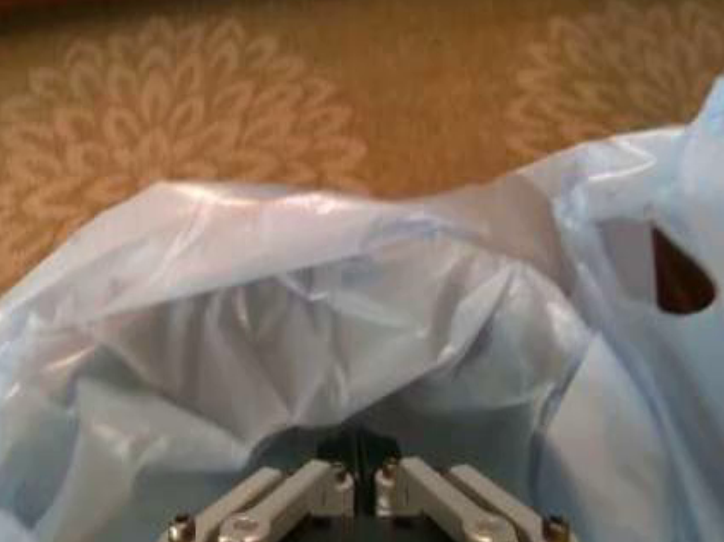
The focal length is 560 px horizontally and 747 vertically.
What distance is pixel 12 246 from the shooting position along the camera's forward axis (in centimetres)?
52.0

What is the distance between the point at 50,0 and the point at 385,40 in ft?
1.272

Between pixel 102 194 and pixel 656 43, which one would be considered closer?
pixel 102 194

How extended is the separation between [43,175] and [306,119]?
0.938 ft

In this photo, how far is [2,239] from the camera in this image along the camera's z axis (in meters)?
0.524

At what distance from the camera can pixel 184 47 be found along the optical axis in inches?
26.72

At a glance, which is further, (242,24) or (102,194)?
(242,24)

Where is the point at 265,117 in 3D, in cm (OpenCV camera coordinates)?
(-11.1, -13.1, 62.5)

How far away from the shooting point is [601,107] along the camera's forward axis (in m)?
0.662

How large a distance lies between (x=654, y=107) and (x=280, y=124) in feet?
1.412

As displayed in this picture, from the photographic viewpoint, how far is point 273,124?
24.40 inches

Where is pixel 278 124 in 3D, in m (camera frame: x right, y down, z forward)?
(-0.095, -0.124, 0.620)

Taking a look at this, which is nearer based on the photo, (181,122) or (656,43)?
(181,122)

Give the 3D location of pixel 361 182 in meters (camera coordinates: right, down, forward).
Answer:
(-0.002, -0.070, 0.587)

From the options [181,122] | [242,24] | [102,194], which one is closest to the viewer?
[102,194]

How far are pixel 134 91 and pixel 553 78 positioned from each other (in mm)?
497

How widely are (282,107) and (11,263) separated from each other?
30.7 cm

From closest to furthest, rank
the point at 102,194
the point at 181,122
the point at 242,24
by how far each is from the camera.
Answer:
the point at 102,194 → the point at 181,122 → the point at 242,24

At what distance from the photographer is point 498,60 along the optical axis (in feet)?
2.273

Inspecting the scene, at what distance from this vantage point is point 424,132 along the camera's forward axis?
62.6cm

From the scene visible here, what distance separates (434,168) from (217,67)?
28.0 centimetres

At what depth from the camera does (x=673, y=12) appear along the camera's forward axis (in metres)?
0.760

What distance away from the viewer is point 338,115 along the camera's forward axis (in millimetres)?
631
